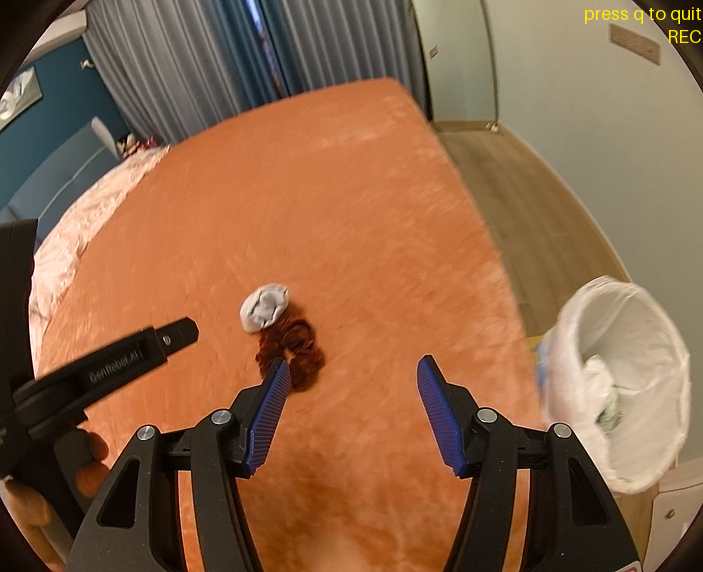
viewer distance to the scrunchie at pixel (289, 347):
288 mm
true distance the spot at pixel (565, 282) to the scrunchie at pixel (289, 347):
989 mm
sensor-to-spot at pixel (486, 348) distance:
256 mm
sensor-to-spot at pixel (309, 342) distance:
290 mm
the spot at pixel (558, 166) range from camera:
984 mm
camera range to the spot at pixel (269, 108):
1078 mm
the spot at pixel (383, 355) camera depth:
276 mm
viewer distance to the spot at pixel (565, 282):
780 mm
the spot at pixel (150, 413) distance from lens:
284 mm
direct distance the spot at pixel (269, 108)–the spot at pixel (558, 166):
1498 mm
